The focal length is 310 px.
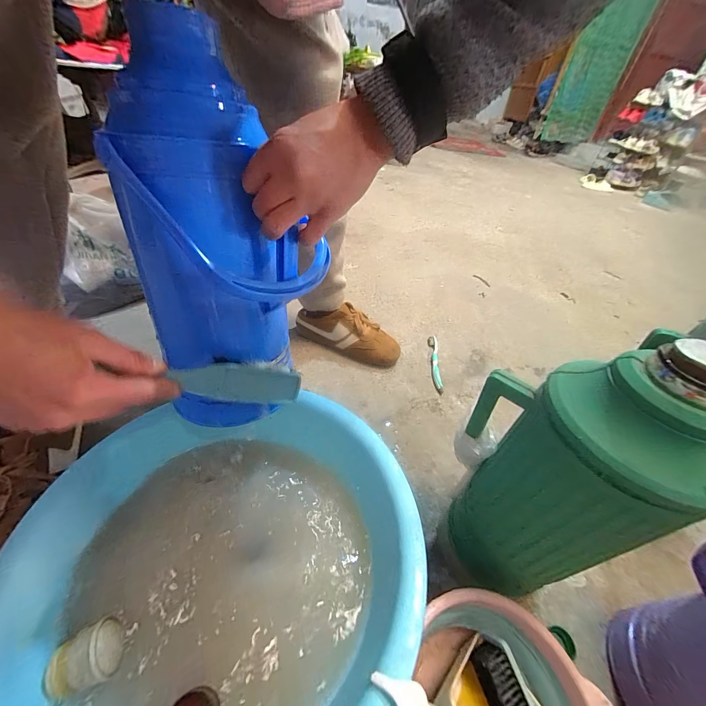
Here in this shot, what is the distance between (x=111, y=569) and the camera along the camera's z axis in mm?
310

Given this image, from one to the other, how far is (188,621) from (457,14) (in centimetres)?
53.7

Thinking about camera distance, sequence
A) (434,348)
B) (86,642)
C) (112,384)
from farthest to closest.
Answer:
(434,348)
(86,642)
(112,384)

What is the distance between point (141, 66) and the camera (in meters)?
0.238

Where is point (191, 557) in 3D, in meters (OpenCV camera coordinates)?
(-0.175, 0.222, 0.333)

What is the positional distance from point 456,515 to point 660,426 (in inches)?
10.55

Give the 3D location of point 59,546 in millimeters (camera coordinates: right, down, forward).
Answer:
(-279, 184, 293)

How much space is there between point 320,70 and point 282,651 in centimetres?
63.3

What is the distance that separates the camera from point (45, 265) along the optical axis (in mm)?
374

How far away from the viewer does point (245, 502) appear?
1.265 ft

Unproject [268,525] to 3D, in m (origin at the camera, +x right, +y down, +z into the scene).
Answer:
(-0.102, 0.208, 0.369)

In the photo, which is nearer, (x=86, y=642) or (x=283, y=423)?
(x=86, y=642)

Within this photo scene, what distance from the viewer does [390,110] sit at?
223mm

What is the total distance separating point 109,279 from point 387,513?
748 mm

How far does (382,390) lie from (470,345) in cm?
30.0

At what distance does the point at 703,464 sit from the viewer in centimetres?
18.6

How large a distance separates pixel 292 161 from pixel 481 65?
0.470 feet

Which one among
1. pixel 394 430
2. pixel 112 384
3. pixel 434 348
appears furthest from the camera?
pixel 434 348

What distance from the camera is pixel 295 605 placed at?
316 millimetres

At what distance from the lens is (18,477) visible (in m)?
0.364

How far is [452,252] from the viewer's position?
127.6 cm

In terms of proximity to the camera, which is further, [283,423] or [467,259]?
[467,259]
